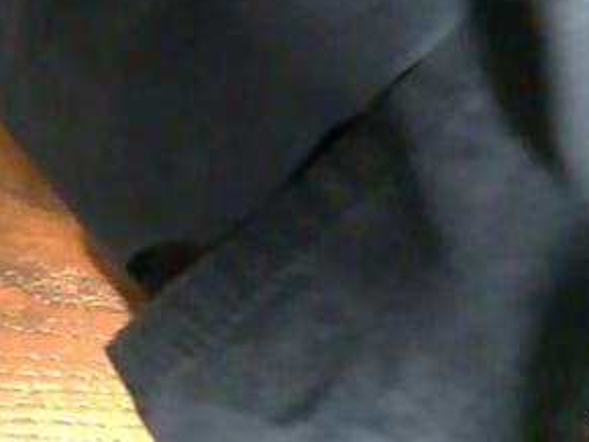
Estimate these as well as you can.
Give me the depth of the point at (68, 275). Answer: The depth is 14.1 centimetres.
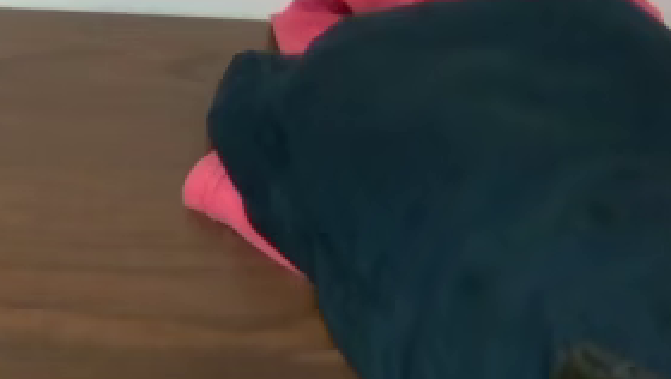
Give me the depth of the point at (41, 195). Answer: The depth is 38.5 centimetres.
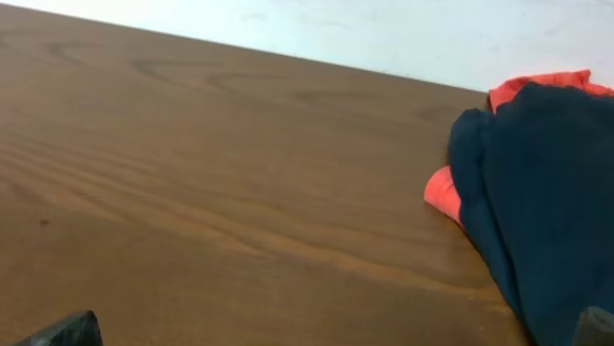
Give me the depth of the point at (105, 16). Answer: The depth is 65.5 centimetres.
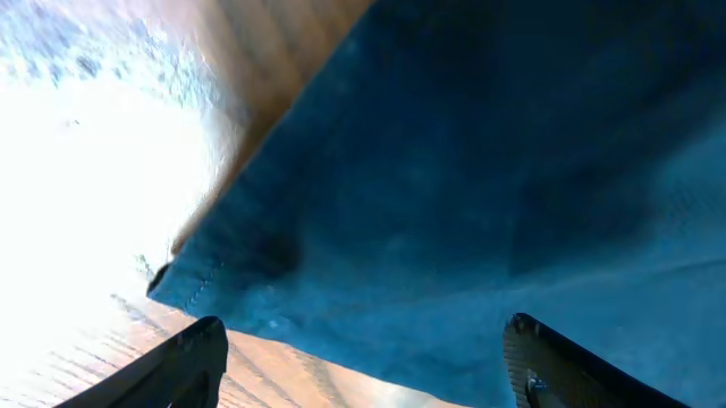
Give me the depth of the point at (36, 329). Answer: The depth is 11.9 centimetres.
